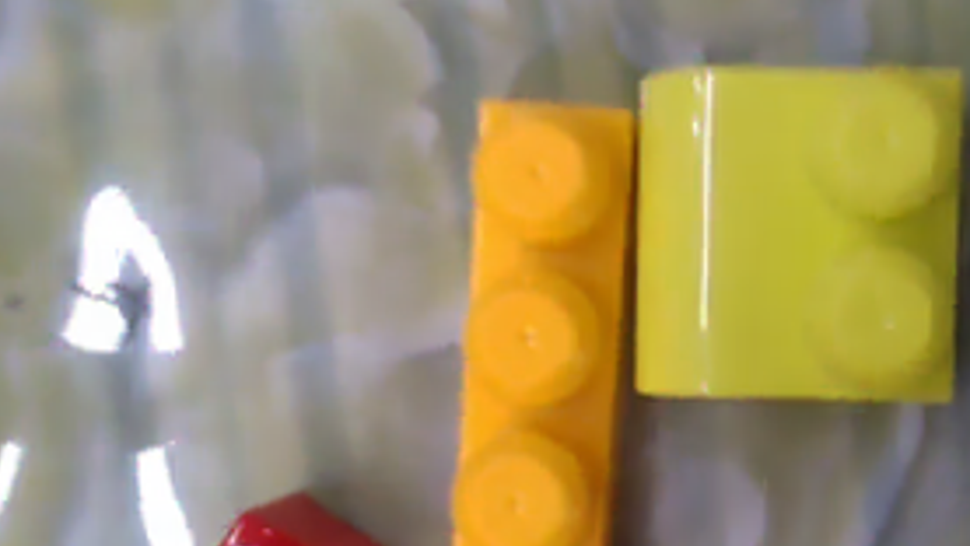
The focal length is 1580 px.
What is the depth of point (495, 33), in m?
0.335
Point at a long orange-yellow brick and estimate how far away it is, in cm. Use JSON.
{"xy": [530, 414], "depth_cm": 31.2}
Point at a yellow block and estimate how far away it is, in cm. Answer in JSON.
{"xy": [800, 236], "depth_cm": 29.7}
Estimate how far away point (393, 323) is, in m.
0.339
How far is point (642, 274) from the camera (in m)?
0.310
